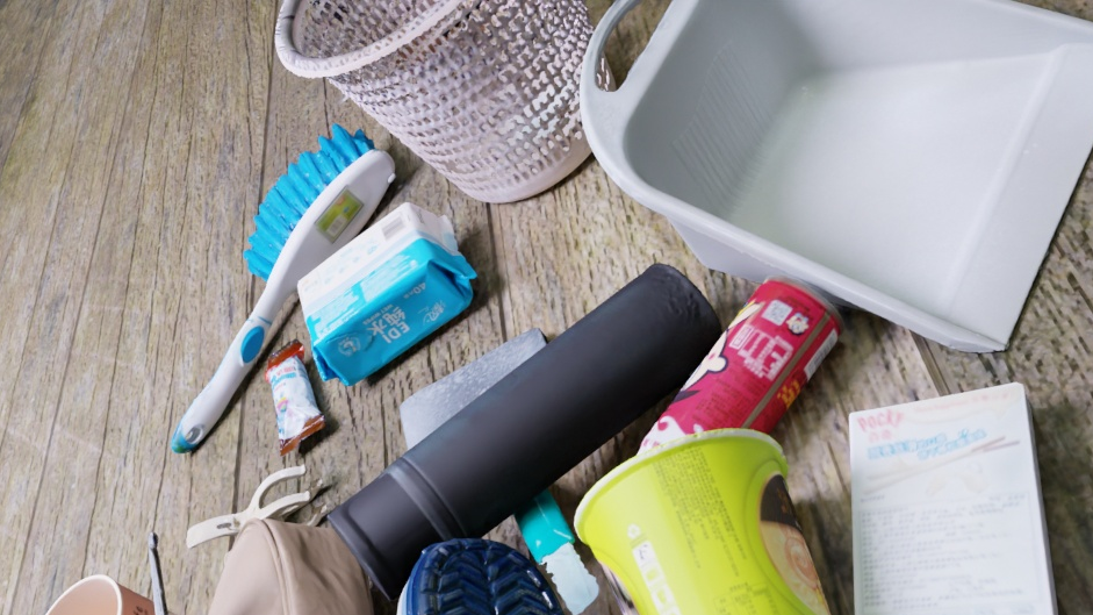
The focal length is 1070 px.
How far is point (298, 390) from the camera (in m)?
0.819
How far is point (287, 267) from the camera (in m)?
0.886
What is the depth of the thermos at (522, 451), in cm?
61.9
